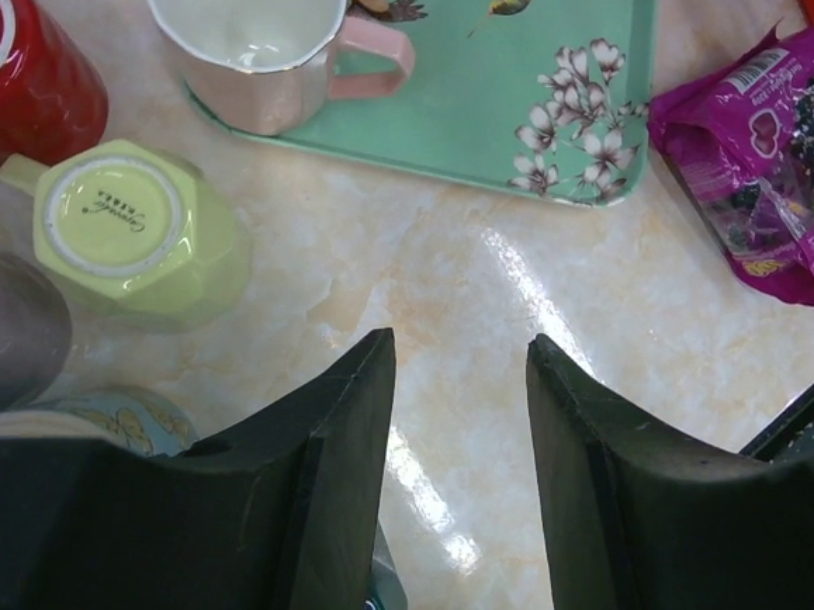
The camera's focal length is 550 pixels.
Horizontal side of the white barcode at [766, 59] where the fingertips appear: left
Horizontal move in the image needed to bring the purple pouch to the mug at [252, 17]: left.
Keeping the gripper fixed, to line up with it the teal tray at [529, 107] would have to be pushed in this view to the left.
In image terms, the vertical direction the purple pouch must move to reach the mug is up.
